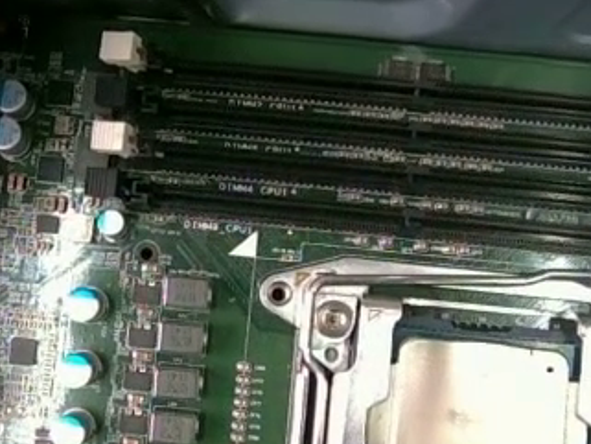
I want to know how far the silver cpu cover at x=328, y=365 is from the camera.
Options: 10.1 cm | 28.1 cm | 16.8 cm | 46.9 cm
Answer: 16.8 cm
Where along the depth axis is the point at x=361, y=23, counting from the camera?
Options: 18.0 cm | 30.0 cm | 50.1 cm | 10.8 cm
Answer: 18.0 cm
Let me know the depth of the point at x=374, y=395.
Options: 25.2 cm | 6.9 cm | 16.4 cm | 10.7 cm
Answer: 16.4 cm
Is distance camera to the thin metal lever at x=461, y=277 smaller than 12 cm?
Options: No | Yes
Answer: No
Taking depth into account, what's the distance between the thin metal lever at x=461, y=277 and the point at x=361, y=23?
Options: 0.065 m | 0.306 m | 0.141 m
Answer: 0.065 m
